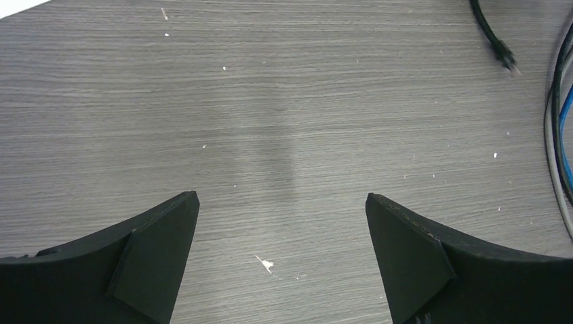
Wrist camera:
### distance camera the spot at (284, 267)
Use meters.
0.286

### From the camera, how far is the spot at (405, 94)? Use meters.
0.299

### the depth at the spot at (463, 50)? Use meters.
0.308

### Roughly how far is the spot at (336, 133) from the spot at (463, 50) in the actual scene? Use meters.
0.168

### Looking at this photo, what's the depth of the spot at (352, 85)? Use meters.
0.288

